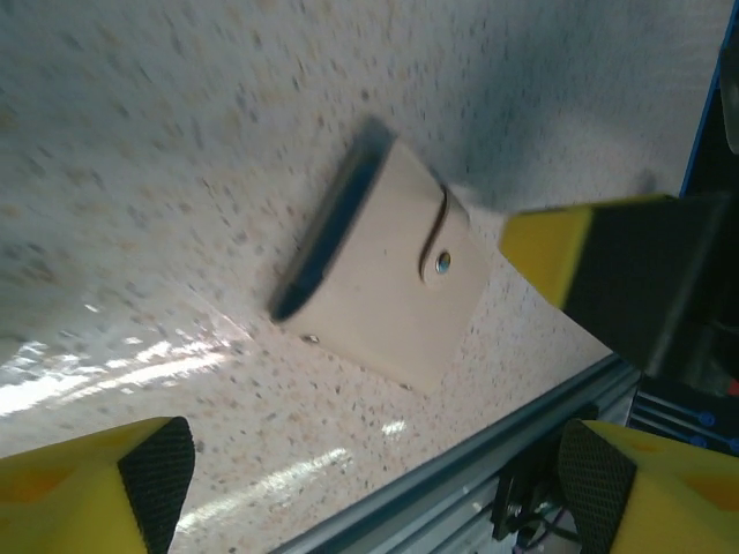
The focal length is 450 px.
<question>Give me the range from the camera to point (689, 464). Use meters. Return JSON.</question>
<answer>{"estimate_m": 0.069}</answer>
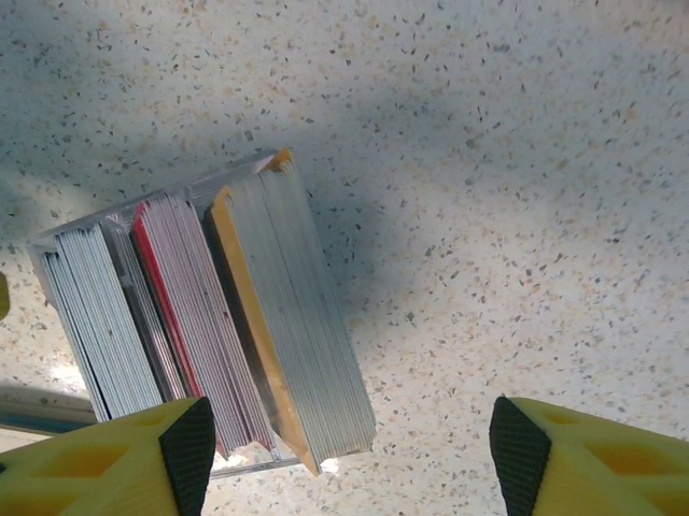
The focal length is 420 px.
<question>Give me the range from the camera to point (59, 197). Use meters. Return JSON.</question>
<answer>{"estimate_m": 0.194}</answer>
